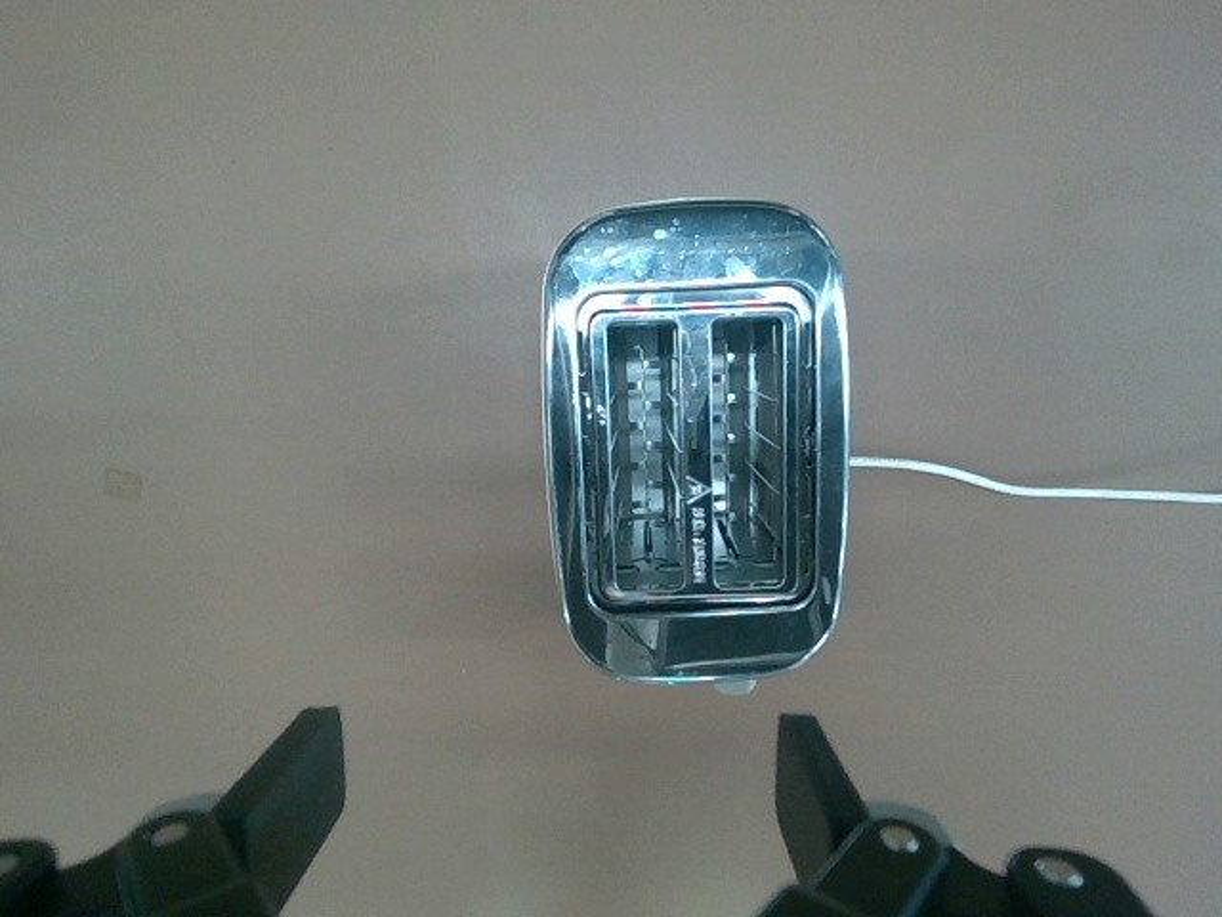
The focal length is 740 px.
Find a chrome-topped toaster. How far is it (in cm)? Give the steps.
Position in the image: (692, 459)
Edge pixels: (690, 201), (703, 681)
Span in pixels = √((703 − 690)² + (681 − 201)²) = 480 px
True span ≈ 24.7 cm
Depth = focal length × true span / span in pixels = 740 × 24.7 / 480 = 38.1 cm
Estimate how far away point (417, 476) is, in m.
0.57
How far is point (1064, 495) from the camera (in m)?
0.56
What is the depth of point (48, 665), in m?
0.59
